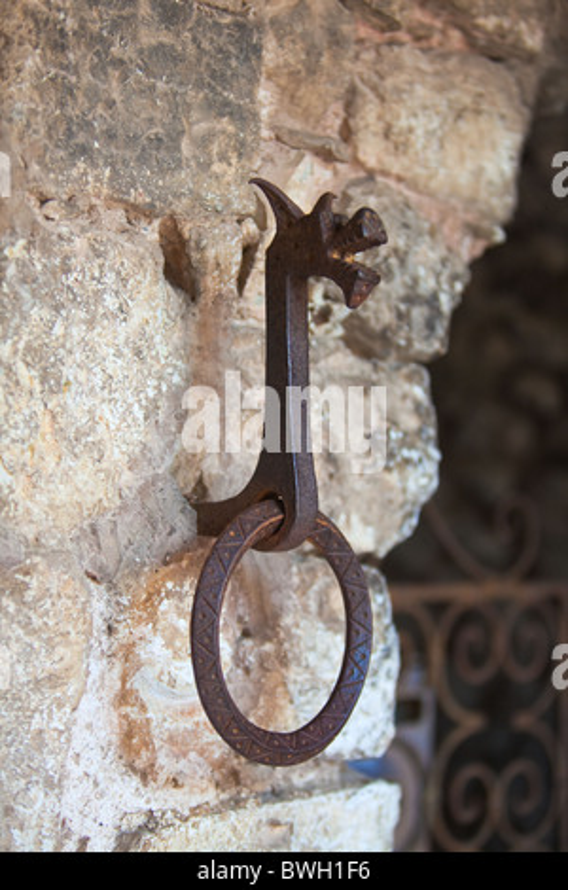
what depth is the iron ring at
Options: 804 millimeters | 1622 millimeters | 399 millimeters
804 millimeters

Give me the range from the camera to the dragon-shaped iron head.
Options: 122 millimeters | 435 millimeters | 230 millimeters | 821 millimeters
821 millimeters

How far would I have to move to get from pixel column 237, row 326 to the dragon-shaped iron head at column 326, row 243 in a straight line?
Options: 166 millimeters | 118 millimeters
118 millimeters

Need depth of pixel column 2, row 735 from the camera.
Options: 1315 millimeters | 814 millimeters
814 millimeters

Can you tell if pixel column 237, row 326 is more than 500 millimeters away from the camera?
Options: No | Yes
Yes

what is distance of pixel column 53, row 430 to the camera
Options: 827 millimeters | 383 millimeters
827 millimeters

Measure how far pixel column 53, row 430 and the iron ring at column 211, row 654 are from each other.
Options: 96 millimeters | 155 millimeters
155 millimeters

